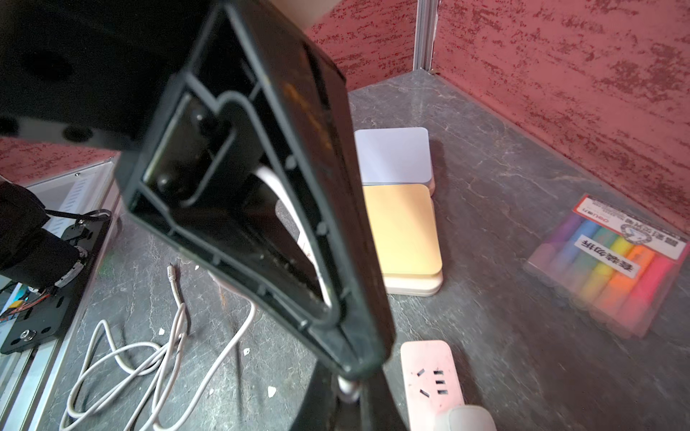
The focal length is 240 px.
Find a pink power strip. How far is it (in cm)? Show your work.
Position in the image: (429, 374)
Edge pixels: (405, 388), (458, 381)
Apparent size = sqrt((458 - 405)^2 + (388 - 381)^2) = 53 px
Actual size: about 4.4 cm
Distance from the camera = focal length * actual size / apparent size = 240 * 4.4 / 53 = 19.9 cm
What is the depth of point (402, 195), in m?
0.32
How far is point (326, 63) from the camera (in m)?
0.07
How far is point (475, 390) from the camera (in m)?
0.21
